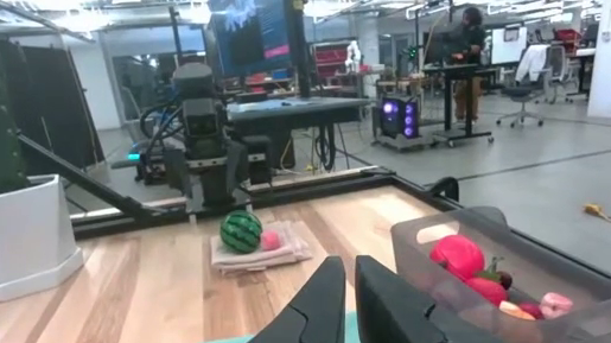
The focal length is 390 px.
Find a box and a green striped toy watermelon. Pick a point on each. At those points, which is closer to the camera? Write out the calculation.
Box: pixel (602, 324), depth ≈ 26.9 cm
Green striped toy watermelon: pixel (241, 226), depth ≈ 53.5 cm
Comparison: 26.9 < 53.5
Answer: box
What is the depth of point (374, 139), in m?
4.76
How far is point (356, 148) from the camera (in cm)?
455.2
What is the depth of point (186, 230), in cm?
68.1
